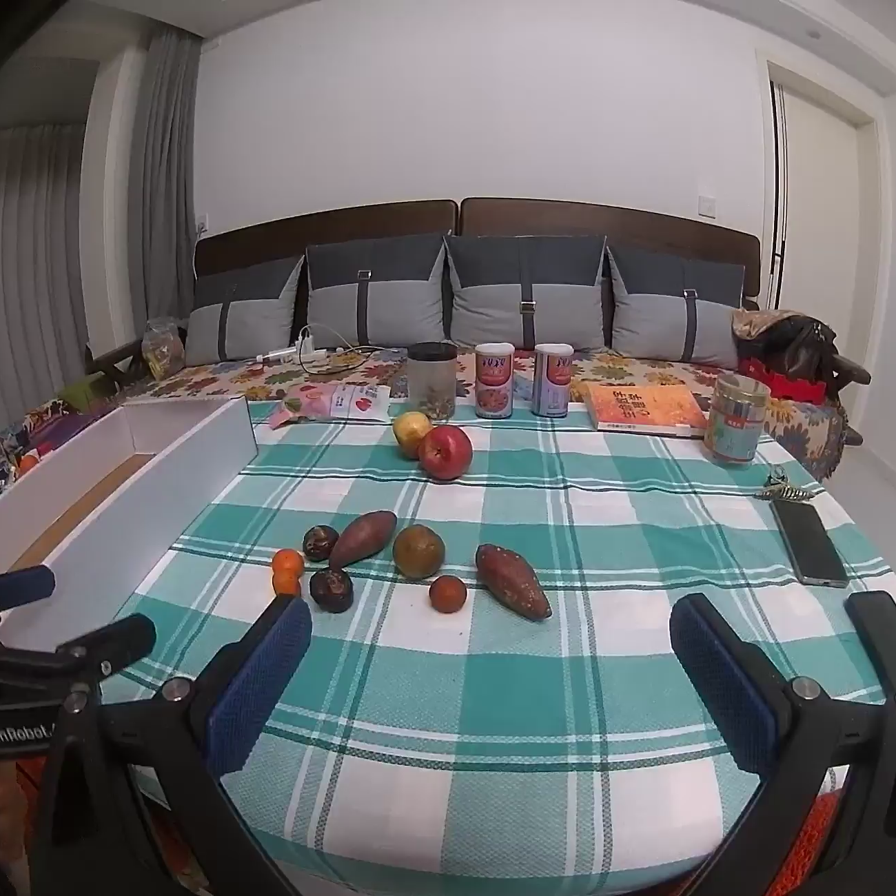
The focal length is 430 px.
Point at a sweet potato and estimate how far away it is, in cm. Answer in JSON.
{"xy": [506, 573], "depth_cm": 35.2}
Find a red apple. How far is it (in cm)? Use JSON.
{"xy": [445, 452], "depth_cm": 51.9}
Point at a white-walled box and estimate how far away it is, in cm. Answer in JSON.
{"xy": [146, 468], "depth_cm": 36.1}
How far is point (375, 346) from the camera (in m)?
1.46
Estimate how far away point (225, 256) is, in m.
1.48
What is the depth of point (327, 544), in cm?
40.0
